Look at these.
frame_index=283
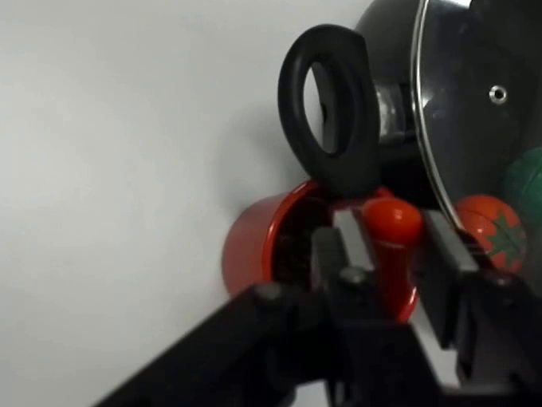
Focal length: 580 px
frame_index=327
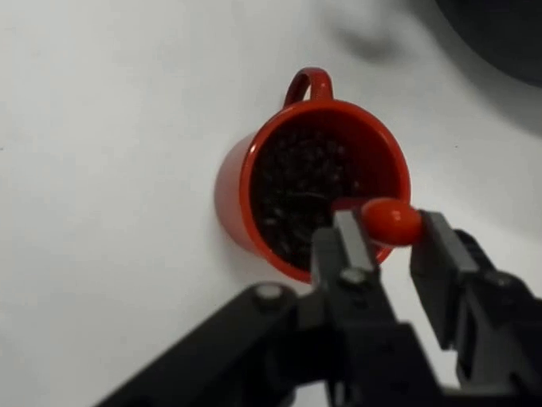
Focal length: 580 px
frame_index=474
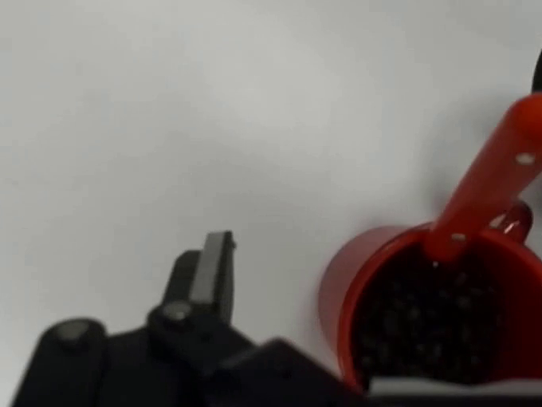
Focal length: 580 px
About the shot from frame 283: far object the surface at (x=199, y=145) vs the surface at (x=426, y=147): the surface at (x=199, y=145)
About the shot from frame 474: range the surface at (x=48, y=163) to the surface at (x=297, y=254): 13.4 cm
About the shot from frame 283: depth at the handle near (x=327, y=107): 27.8 cm
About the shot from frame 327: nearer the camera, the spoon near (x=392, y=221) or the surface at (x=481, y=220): the spoon near (x=392, y=221)
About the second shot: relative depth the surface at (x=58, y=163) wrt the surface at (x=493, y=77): -9.1 cm
